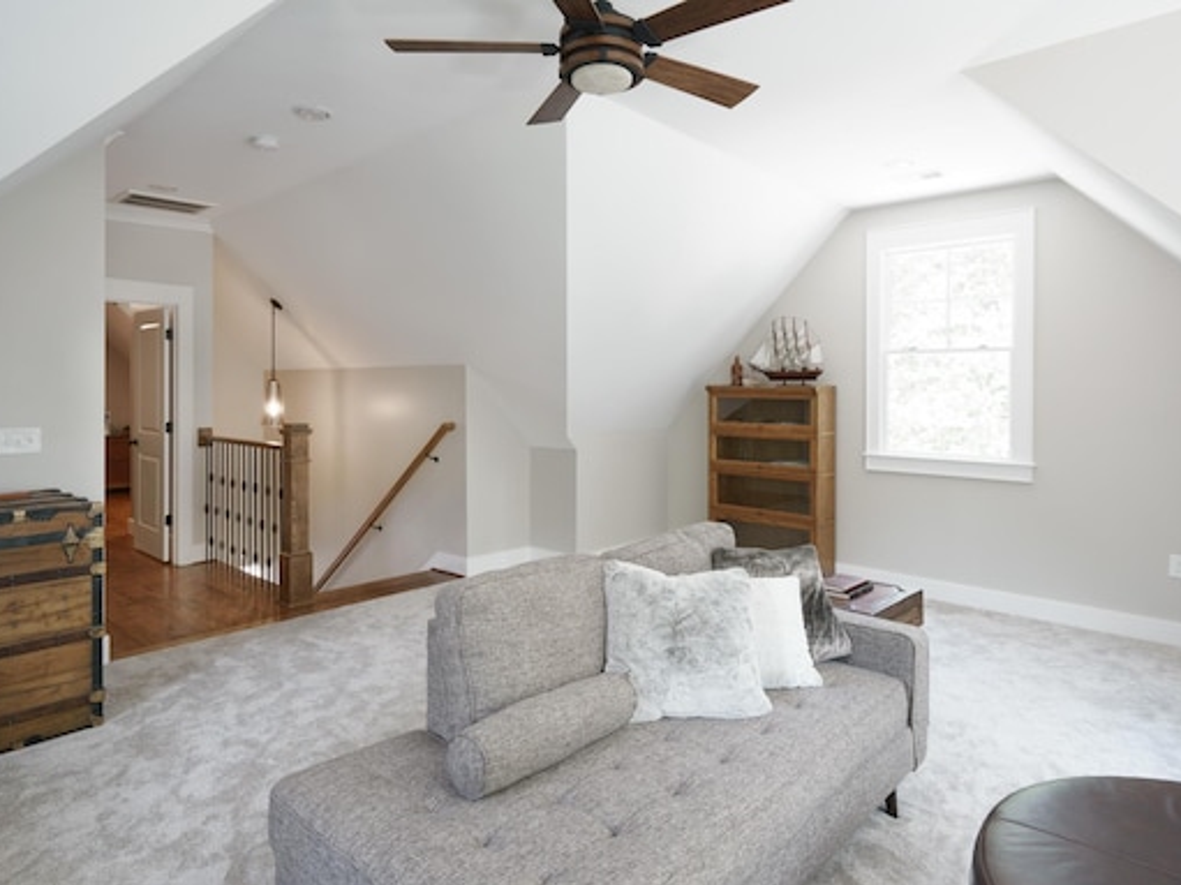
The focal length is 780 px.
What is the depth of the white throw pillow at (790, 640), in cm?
246.3
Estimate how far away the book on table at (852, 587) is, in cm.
345.1
